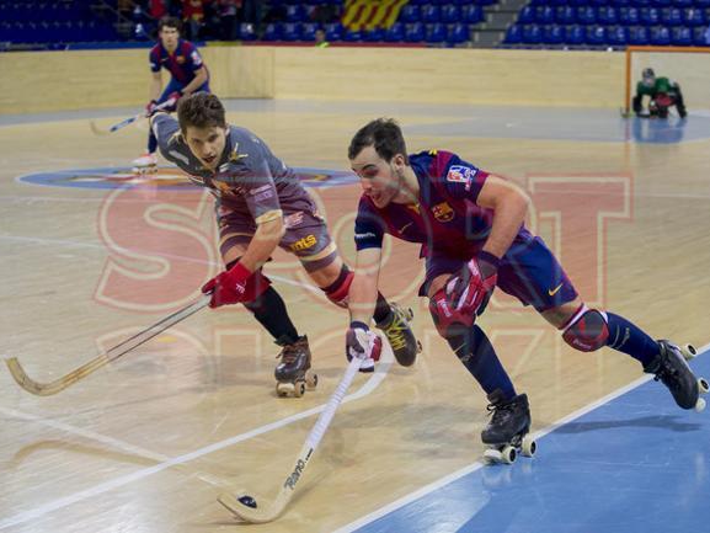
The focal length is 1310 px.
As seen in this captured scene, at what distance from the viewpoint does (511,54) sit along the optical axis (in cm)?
2510

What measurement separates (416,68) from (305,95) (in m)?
2.49

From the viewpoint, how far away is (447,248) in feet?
17.8

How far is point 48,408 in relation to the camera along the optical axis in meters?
6.11

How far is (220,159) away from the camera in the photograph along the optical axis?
5928mm

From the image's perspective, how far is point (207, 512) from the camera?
15.5ft

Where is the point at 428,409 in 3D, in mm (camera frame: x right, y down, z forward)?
(340, 658, 6044)

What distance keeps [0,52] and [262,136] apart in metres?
7.44

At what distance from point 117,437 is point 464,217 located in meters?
1.76

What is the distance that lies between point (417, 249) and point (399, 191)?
16.7 ft

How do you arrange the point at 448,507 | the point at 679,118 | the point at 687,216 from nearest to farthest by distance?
the point at 448,507, the point at 687,216, the point at 679,118

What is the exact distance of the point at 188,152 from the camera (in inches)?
246

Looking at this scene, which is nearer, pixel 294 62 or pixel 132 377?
pixel 132 377

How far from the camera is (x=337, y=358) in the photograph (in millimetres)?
7056

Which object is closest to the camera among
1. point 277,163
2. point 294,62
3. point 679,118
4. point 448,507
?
point 448,507

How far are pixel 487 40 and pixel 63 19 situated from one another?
348 inches

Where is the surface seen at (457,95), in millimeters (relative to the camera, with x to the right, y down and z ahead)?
(2006, -3359, 25749)

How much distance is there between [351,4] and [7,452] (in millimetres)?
24402

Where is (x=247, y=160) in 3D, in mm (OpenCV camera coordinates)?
(-484, -479, 5942)

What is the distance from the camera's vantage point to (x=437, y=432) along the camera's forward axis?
223 inches

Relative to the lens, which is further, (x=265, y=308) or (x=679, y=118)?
(x=679, y=118)

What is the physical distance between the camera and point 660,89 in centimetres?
2161

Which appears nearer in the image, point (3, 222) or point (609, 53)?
point (3, 222)
